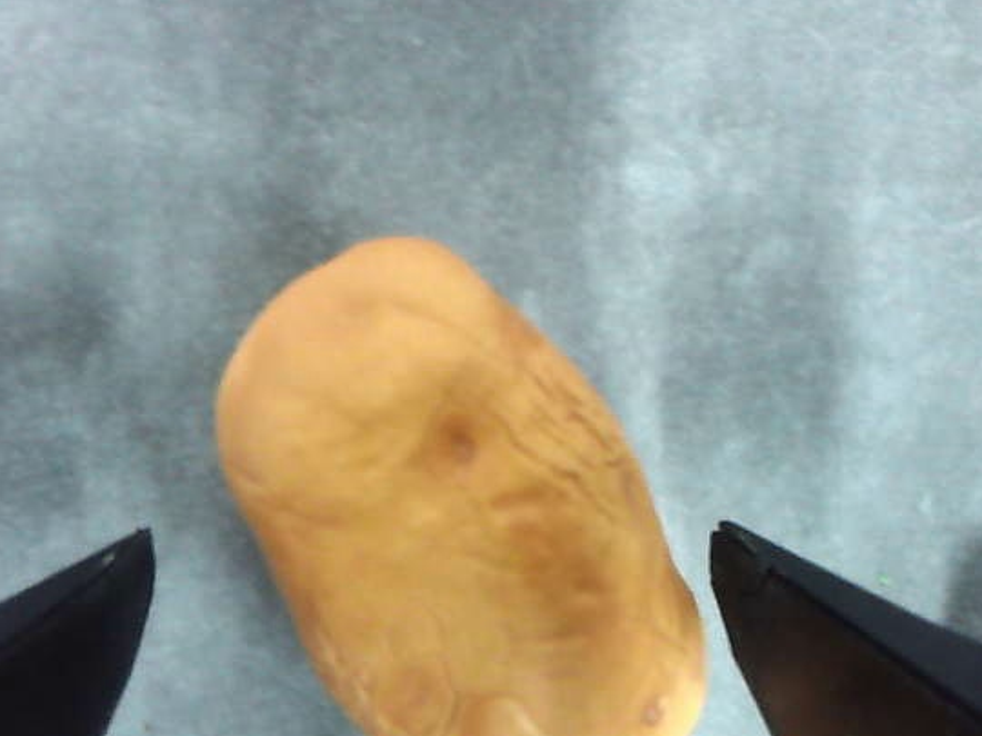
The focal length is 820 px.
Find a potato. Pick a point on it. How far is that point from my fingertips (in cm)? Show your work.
Where the fingertips would meet: at (435, 553), depth ≈ 13.3 cm
Potato: at (459, 531), depth ≈ 11.1 cm
Forward = object depth - fingertip depth = 11.1 - 13.3 = -2.2 cm
Right of the fingertips ≈ 0.3 cm
Down from the fingertips ≈ -0.7 cm
Straight-line distance = √(forward² + right² + down²) = √((-2.2)² + 0.3² + (-0.7)²) = 2.3 cm
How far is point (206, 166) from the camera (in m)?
0.16
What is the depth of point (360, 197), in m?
0.16
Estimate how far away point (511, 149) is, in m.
0.17
